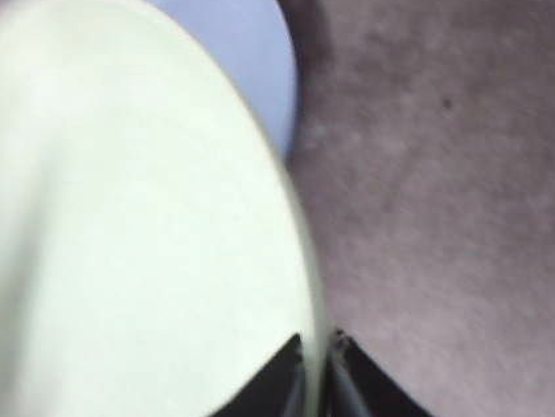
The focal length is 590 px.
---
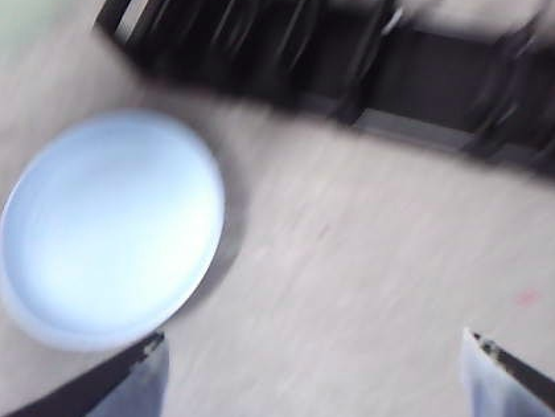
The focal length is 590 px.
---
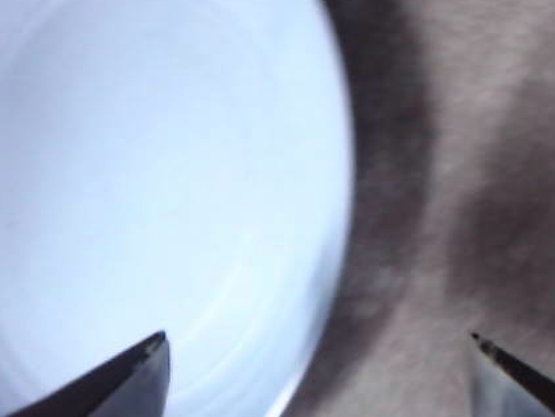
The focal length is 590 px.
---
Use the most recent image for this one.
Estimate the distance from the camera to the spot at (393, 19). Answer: 162 millimeters.
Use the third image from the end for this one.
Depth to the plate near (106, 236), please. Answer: 184 millimeters.
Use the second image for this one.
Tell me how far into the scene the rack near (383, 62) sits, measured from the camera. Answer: 497 millimeters.
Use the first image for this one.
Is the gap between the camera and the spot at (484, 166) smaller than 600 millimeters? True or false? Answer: True.
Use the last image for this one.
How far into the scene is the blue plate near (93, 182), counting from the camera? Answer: 213 millimeters.
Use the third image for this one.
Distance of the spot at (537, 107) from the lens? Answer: 141 millimeters.
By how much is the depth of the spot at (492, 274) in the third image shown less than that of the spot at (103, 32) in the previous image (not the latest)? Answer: 367 millimeters.
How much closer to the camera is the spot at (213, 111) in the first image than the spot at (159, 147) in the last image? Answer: 49 millimeters.
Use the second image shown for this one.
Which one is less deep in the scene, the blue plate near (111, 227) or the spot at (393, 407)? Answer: The spot at (393, 407).
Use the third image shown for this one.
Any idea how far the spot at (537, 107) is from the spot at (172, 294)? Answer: 121 millimeters.
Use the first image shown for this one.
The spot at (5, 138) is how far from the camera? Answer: 201 millimeters.
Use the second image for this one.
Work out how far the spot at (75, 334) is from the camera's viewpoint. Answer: 492 millimeters.
